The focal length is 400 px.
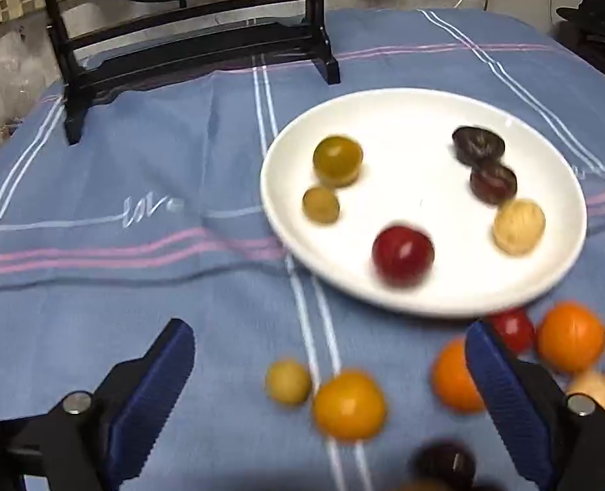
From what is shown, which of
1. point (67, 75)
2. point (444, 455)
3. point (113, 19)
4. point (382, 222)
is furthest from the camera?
point (113, 19)

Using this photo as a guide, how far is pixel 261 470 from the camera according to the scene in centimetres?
18.7

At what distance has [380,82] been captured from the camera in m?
0.447

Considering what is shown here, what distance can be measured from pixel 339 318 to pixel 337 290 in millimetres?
24

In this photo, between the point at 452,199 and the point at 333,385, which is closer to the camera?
the point at 333,385

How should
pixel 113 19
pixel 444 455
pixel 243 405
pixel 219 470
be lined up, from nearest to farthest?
pixel 444 455, pixel 219 470, pixel 243 405, pixel 113 19

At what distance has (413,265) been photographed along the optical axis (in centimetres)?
23.0

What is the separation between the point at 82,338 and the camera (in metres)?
0.242

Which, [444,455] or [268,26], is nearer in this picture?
[444,455]

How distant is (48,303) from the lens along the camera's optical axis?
259 millimetres

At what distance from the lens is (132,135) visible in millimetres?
404

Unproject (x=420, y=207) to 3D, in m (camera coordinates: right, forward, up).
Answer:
(0.091, 0.300, 0.029)

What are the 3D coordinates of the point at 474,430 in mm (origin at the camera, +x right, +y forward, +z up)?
(93, 190, -105)

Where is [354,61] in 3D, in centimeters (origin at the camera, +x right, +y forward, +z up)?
(6.7, 48.6, 24.3)

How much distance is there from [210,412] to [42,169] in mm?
343

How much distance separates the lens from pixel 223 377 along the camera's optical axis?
0.224 meters

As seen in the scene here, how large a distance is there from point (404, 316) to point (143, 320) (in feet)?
0.559

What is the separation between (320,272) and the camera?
23.1 cm

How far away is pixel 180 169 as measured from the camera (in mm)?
355

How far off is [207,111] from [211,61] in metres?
0.107

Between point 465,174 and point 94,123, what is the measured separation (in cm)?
43.2

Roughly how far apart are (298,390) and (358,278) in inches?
3.43

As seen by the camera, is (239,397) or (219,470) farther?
(239,397)
